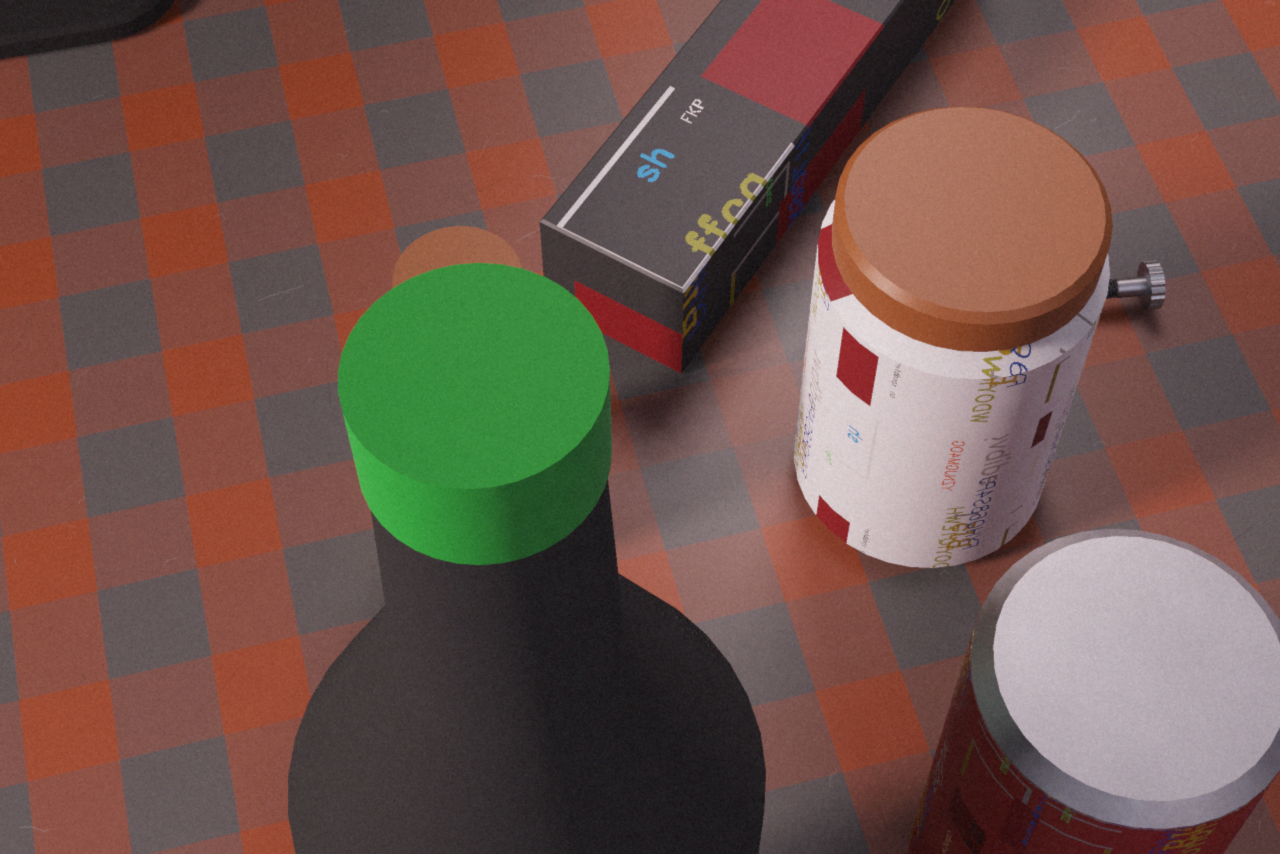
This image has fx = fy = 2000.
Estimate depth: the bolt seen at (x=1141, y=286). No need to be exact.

587mm

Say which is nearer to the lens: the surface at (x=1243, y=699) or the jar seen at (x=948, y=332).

the surface at (x=1243, y=699)

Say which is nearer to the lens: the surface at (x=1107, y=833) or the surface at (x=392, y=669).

the surface at (x=392, y=669)

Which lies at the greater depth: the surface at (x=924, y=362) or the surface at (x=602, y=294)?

the surface at (x=602, y=294)

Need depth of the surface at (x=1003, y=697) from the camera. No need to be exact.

394mm

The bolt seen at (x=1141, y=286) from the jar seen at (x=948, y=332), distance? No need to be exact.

155mm

